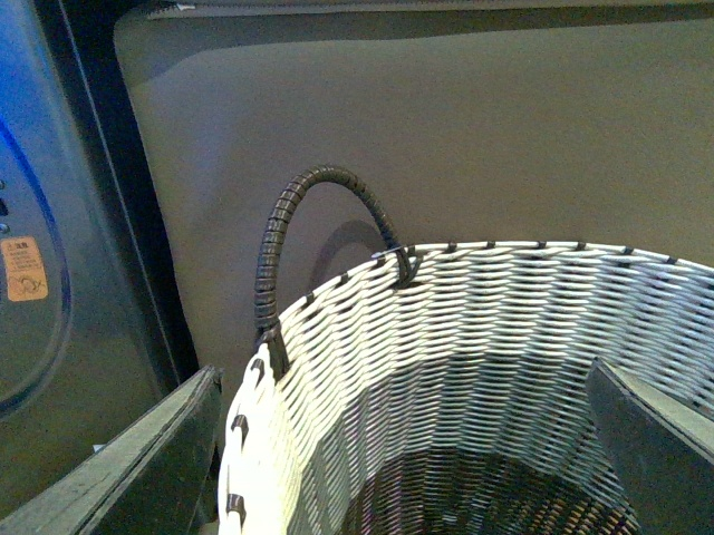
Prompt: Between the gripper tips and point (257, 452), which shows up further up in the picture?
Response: the gripper tips

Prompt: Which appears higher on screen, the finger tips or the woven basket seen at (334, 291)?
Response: the woven basket seen at (334, 291)

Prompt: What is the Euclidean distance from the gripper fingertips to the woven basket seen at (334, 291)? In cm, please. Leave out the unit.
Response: 20.6

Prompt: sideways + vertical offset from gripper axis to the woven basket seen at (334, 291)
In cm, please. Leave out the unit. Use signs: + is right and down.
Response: [-2.4, 9.4]

